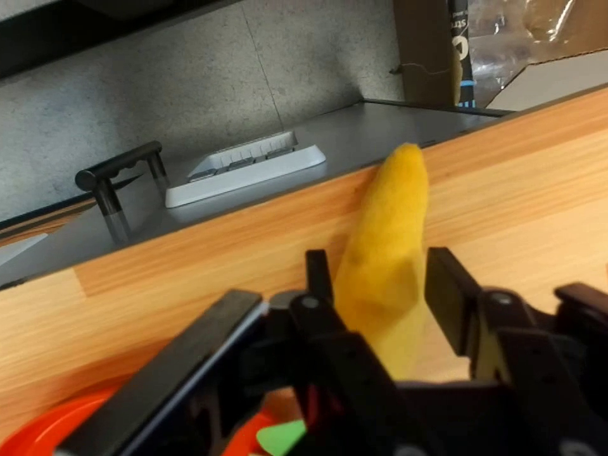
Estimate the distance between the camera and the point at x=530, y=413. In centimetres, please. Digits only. 7.6
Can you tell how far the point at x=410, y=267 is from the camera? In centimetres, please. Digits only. 17.3
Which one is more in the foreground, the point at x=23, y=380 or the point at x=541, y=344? point at x=541, y=344
